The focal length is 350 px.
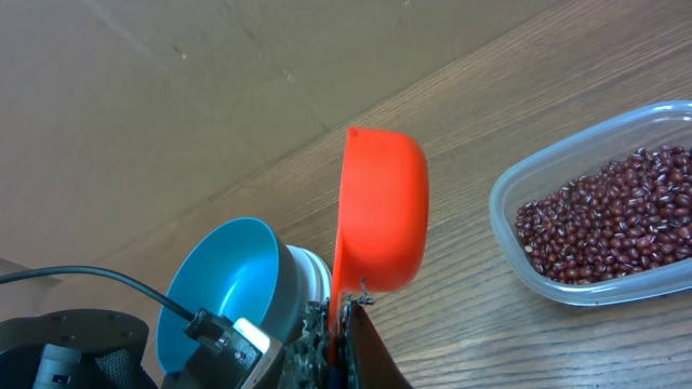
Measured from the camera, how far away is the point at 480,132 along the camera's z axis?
411 millimetres

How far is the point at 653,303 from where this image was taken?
0.245 m

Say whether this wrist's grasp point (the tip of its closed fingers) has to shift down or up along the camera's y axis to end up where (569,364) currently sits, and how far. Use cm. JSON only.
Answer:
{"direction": "down", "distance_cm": 9.0}

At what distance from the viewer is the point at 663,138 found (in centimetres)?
25.3

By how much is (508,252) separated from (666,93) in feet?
0.767

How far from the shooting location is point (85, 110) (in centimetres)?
53.6

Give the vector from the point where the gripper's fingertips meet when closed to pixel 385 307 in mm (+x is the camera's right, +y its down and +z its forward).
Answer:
(43, 81, 260)

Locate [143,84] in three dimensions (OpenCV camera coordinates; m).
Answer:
(-0.293, -0.159, 0.512)

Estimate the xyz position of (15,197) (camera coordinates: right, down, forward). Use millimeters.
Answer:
(-617, 8, 656)

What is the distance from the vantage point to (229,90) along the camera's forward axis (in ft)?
1.724

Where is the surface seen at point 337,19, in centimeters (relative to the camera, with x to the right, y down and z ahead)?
(-0.7, -22.8, 46.1)

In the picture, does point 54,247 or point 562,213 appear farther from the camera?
point 54,247

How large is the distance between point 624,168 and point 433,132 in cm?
22.2

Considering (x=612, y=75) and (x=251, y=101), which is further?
(x=251, y=101)

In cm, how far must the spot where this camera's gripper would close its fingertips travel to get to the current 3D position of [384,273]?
1.7

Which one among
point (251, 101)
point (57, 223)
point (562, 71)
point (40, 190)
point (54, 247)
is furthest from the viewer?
point (54, 247)

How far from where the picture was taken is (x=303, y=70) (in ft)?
1.674

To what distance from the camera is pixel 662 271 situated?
0.642 ft

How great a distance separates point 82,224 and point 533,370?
0.826 m

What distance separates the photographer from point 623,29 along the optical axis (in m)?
0.381

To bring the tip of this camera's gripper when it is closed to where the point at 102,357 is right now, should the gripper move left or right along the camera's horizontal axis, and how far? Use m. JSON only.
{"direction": "left", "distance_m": 0.120}

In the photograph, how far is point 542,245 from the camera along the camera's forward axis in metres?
0.269

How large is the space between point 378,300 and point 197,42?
409mm

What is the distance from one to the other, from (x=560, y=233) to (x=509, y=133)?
0.158 m

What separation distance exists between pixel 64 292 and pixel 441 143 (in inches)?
36.35

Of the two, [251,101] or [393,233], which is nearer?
[393,233]

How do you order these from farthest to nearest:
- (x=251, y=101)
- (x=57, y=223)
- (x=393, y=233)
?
(x=57, y=223) > (x=251, y=101) > (x=393, y=233)
